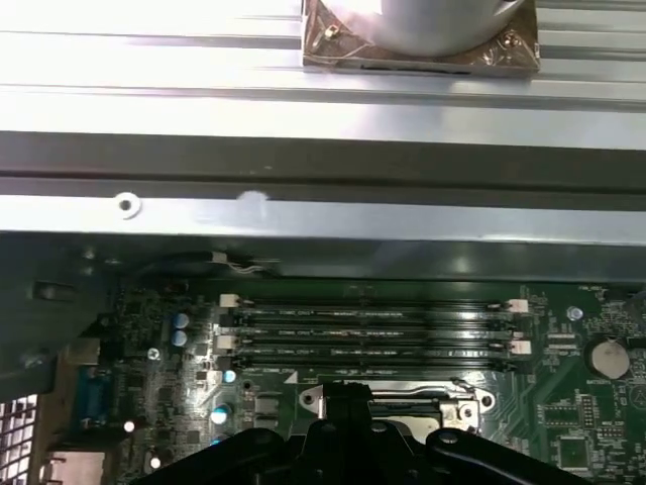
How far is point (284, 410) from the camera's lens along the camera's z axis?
210 millimetres

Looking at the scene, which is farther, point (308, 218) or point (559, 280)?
point (559, 280)

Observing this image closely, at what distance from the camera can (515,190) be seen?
0.075 m

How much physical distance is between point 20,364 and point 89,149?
110 mm

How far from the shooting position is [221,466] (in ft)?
0.309

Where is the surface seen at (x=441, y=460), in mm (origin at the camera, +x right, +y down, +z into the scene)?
(31, 55, 103)

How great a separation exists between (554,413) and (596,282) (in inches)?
2.96

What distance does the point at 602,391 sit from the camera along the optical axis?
0.707 ft

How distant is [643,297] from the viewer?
0.224 m

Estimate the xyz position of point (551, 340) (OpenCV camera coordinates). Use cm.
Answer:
(12.8, 5.1, 22.0)

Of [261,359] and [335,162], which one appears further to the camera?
[261,359]

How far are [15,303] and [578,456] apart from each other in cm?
26.4

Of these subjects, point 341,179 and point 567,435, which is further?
point 567,435

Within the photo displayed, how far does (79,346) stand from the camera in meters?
0.189

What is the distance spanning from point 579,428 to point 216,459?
0.676ft

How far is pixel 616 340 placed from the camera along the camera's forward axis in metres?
0.215

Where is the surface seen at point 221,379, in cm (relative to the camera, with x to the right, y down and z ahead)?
(-5.3, 7.0, 21.2)

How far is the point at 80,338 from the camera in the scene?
189 mm

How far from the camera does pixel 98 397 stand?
20.2 cm

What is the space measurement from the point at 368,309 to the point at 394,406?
0.051 m
